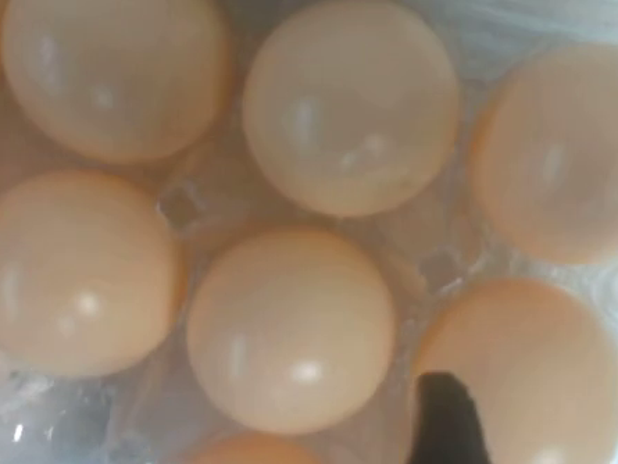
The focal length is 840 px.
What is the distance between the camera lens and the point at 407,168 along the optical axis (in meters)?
0.165

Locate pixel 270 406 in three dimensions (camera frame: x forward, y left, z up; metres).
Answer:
(0.167, 0.008, -0.035)

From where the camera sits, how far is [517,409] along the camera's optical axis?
16.4 cm

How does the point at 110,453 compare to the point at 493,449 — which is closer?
the point at 493,449

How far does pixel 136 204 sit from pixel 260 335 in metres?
0.038

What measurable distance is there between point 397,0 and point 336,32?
0.049 metres

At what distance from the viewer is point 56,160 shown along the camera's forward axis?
18.5 cm

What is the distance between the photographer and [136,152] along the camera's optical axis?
0.561 feet

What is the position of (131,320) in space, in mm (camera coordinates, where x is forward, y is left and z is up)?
(168, 36, -18)

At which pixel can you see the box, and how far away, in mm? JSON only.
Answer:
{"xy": [57, 416], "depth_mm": 224}

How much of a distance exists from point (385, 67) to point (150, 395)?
10.7 cm

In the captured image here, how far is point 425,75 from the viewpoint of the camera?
0.168 meters

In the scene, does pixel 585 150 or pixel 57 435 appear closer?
pixel 585 150

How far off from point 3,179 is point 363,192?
0.264ft

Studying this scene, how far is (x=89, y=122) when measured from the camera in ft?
0.550

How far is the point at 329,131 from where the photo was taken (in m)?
0.164

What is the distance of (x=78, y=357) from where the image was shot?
16.7cm
